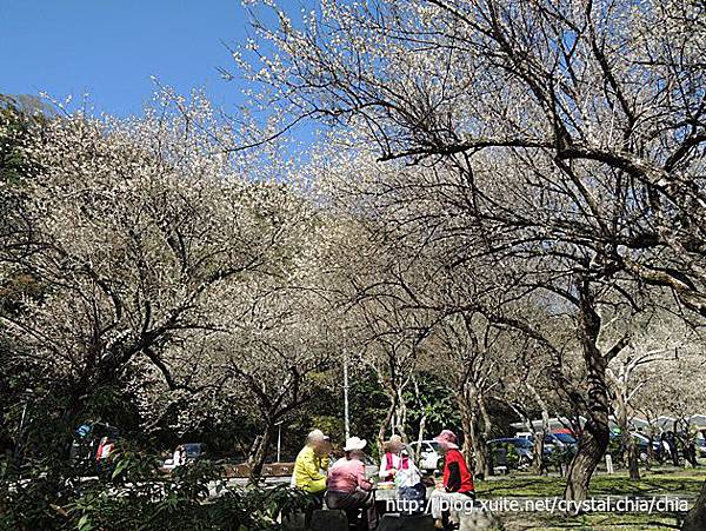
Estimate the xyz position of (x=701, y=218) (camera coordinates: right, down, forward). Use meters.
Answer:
(2.85, -0.39, 5.54)

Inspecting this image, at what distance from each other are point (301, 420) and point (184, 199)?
1901cm

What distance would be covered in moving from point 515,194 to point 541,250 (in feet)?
4.12

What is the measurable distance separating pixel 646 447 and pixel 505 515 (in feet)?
58.5

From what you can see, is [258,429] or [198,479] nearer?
[198,479]

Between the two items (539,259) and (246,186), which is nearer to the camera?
(539,259)

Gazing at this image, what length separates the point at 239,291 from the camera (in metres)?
16.4

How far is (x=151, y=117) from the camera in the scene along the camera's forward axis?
560 inches

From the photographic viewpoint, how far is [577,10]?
6727mm

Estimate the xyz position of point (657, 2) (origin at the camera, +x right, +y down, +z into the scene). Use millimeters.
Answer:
(2801, -2417, 6230)

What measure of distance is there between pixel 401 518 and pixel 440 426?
2377cm

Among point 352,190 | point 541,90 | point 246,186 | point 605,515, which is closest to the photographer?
point 541,90

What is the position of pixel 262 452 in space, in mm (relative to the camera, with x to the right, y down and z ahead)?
(-1857, 3859, 13953)

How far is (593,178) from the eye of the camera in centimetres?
916

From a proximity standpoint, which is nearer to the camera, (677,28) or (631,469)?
(677,28)

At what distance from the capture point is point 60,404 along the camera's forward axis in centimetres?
547

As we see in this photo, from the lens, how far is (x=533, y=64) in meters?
5.62

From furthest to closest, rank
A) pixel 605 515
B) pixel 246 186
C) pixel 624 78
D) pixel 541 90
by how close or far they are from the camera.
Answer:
pixel 246 186 > pixel 605 515 > pixel 624 78 > pixel 541 90

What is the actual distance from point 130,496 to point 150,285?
6.19 m

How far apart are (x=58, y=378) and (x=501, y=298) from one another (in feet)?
19.5

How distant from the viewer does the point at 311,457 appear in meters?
8.27

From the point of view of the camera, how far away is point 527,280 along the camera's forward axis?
10.8 metres

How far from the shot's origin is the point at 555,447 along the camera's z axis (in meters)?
23.9
